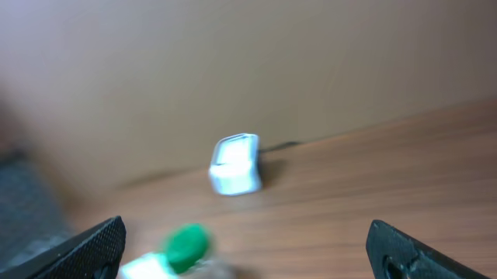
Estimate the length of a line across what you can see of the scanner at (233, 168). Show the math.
Actual size ~ 14.0 cm
Endpoints: (232, 136), (235, 195)
Size in the image = sqrt((235 - 232)**2 + (195 - 136)**2) = 59 px
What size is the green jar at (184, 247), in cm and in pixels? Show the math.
Actual size ~ 5.7 cm
Endpoints: (168, 260), (207, 231)
Size in the image = sqrt((207 - 168)**2 + (260 - 231)**2) = 49 px
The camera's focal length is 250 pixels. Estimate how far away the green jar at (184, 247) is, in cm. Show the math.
Depth = focal length * actual size / size in the image = 250 * 5.7 / 49 = 29.1 cm
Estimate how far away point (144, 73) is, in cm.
66.3
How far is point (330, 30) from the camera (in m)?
0.515
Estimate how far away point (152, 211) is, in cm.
63.1
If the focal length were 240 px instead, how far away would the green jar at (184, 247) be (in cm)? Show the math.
Depth = focal length * actual size / size in the image = 240 * 5.7 / 49 = 27.9 cm
